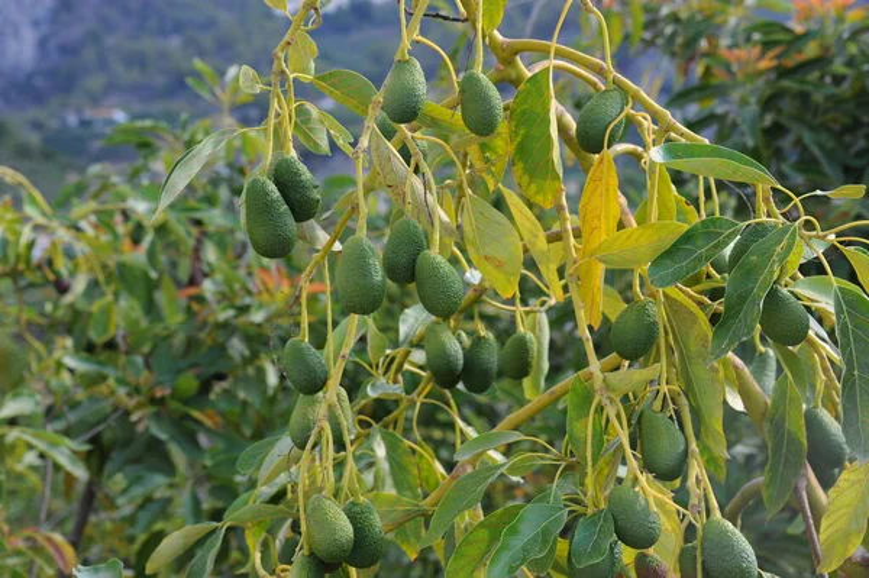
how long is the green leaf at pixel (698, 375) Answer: 0.7 feet end to end.
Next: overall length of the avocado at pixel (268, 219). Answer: close to 0.3 feet
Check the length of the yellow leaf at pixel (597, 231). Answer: close to 0.6 feet
